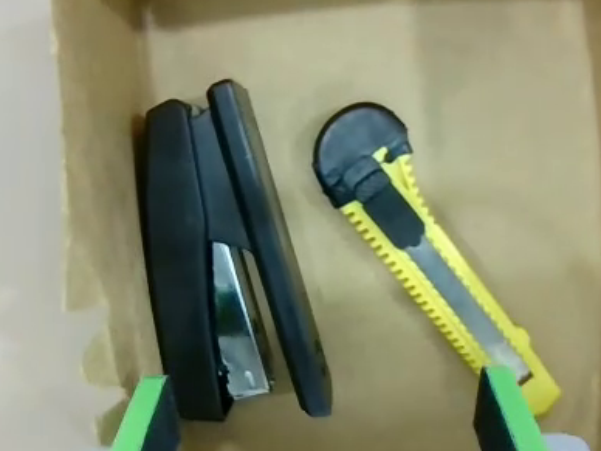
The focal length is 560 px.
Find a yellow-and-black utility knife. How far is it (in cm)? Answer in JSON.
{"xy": [364, 166], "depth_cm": 19.9}
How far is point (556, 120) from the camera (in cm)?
21.0
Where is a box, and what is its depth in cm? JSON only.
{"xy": [546, 11], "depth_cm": 20.5}
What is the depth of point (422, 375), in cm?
22.0
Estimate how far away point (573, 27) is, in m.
0.206
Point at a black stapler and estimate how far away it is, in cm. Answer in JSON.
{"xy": [209, 203], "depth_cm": 18.6}
